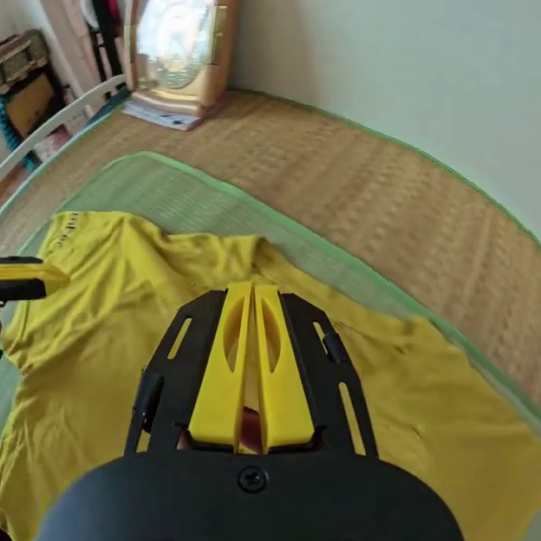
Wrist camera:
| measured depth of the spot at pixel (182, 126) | 42 centimeters |
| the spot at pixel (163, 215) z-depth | 32 centimeters |
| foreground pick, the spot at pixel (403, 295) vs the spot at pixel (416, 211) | The spot at pixel (403, 295) |
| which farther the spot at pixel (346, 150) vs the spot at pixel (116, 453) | The spot at pixel (346, 150) |
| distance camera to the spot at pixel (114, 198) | 35 centimeters |
